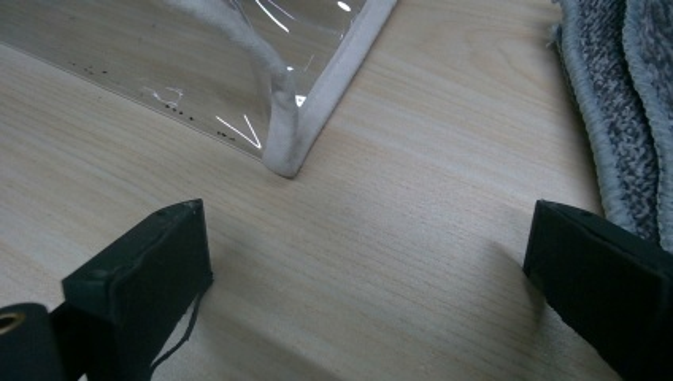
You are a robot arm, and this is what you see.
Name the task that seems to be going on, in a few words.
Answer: Possibly handling the clear plastic item or cloth
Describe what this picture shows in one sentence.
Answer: A dark gripper's two jaws hover over a light wood-grain surface, with a clear plastic item with pale grey edging at the top and a folded grey-blue cloth on the right.
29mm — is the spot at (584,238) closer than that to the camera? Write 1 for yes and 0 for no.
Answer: 0
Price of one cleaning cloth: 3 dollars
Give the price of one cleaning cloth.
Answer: 3 dollars
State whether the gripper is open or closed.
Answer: The gripper is open.
